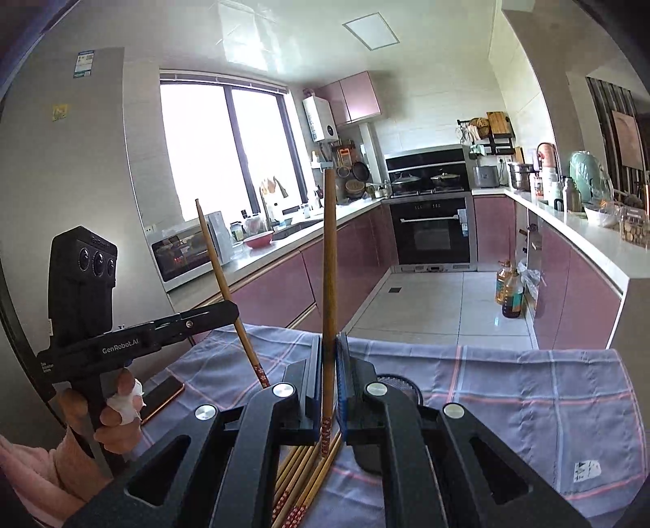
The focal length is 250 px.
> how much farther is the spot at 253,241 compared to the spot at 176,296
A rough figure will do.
roughly 47cm
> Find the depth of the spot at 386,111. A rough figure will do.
roughly 231cm
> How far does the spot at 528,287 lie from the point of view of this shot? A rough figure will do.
roughly 121cm
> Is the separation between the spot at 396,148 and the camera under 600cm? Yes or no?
yes
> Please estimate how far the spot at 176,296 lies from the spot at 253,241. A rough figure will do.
roughly 56cm
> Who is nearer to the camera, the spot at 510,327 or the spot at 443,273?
the spot at 510,327
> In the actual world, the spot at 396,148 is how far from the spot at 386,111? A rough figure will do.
roughly 47cm
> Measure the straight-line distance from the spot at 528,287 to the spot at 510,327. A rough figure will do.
roughly 29cm
